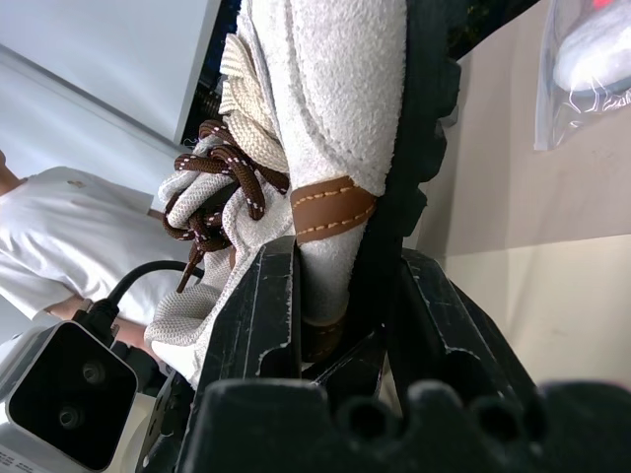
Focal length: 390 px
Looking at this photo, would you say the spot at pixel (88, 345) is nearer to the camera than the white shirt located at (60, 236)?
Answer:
Yes
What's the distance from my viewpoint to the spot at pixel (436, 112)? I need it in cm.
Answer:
7.2 centimeters
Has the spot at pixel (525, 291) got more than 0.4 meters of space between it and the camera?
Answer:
No
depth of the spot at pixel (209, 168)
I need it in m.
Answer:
0.118 meters
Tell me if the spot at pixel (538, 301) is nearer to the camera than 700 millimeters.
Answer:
Yes
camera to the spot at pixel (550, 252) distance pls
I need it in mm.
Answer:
307 millimeters
